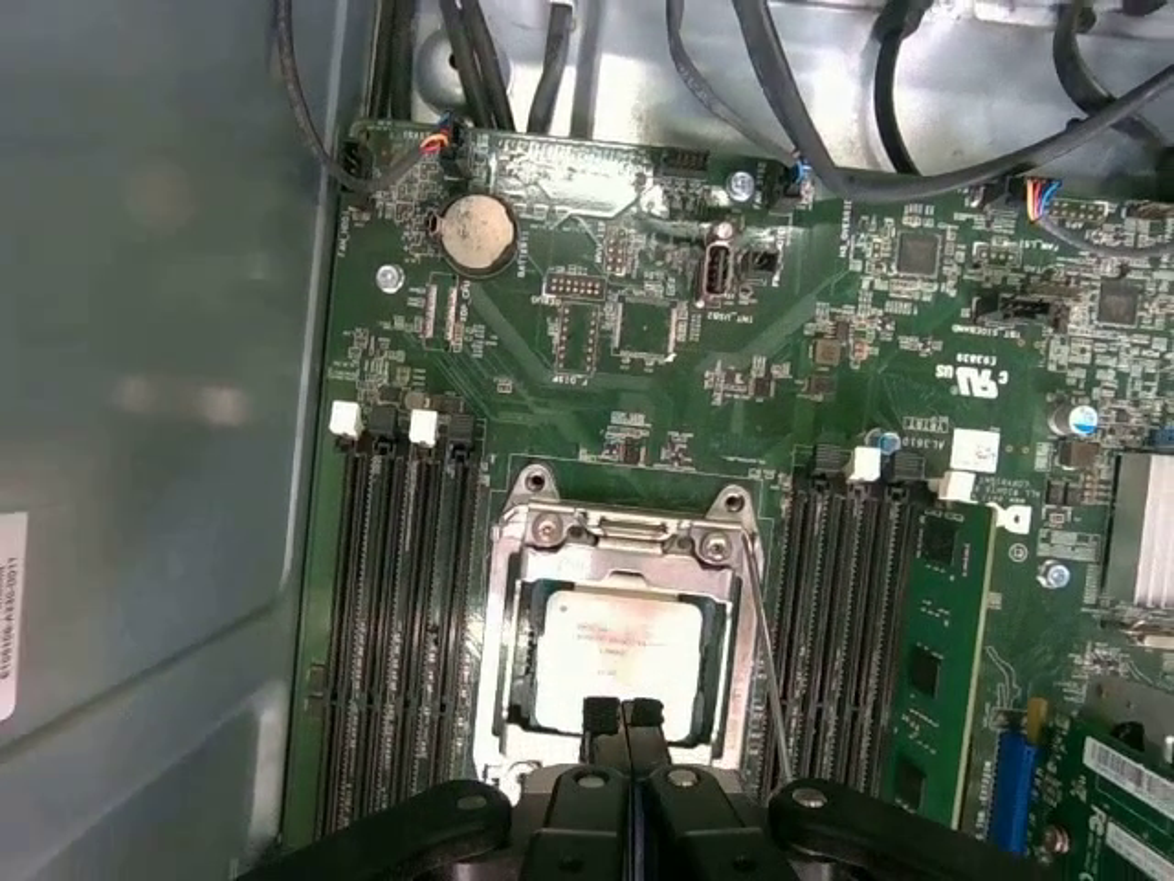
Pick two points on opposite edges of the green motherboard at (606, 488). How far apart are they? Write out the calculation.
Actual size ≈ 22.5 cm
Edge pixels: (314, 488), (1114, 488)
Size in the image = 1114 - 314 = 800 px
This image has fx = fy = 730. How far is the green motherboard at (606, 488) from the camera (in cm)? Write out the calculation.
Depth = focal length × actual size / size in the image = 730 × 22.5 / 800 = 20.5 cm
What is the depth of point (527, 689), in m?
0.202
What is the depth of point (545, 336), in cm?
20.3
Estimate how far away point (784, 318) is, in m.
0.203
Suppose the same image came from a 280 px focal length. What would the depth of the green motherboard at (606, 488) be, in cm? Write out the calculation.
Depth = focal length × actual size / size in the image = 280 × 22.5 / 800 = 7.9 cm
